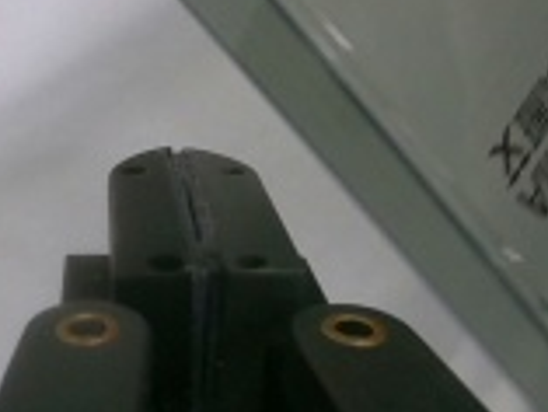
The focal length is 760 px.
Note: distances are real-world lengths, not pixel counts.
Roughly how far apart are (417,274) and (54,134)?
0.251 feet

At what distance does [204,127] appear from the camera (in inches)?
6.29

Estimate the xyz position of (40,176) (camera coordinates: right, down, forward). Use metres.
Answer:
(-0.046, -0.006, 0.144)

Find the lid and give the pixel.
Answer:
(511, 26)

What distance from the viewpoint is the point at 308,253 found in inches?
5.95

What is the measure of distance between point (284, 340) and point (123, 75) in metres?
0.094

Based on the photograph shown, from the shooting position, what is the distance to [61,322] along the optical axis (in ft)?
0.260

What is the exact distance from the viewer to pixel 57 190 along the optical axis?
0.144 m

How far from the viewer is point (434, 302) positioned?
15.4 centimetres

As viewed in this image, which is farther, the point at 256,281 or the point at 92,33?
the point at 92,33

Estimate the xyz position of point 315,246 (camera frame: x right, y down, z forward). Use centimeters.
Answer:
(0.8, 0.8, 15.3)

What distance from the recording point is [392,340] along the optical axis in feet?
0.268

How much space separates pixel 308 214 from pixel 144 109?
0.040 metres

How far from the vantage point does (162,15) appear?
0.563 feet

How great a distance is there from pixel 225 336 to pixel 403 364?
0.021 meters

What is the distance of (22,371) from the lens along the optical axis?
0.070 m
